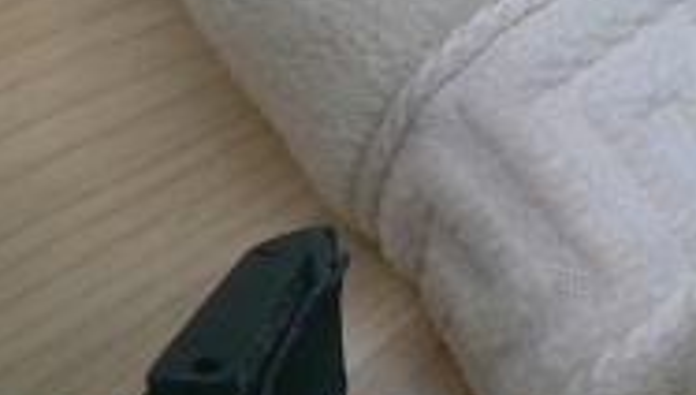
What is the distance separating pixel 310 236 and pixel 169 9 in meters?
0.088

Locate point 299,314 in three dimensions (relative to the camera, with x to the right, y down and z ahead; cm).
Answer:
(-0.5, 1.2, 8.3)

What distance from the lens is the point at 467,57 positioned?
92mm

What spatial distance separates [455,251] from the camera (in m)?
0.093

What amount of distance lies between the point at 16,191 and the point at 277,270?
0.244 ft

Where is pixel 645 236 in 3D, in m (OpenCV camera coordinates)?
(0.033, 0.004, 0.086)

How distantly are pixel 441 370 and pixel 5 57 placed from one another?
0.099 metres

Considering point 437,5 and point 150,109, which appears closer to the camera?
point 437,5

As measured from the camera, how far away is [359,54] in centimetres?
10.3

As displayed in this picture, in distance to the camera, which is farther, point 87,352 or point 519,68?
point 87,352

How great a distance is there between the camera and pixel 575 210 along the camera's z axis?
0.088m

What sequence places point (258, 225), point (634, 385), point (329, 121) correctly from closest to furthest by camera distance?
point (634, 385), point (329, 121), point (258, 225)

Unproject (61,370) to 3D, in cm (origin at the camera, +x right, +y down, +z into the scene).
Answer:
(-4.2, 2.6, 12.8)

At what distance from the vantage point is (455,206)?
3.60 inches

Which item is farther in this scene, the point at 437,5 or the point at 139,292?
the point at 139,292

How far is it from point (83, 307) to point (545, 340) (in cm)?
7.8

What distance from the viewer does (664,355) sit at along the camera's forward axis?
3.22 inches

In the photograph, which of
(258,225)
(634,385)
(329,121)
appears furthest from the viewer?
(258,225)

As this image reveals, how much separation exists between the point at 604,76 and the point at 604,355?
0.033m

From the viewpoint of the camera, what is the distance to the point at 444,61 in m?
0.092

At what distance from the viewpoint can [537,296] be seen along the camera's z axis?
0.087m

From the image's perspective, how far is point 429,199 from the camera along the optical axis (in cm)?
9.4
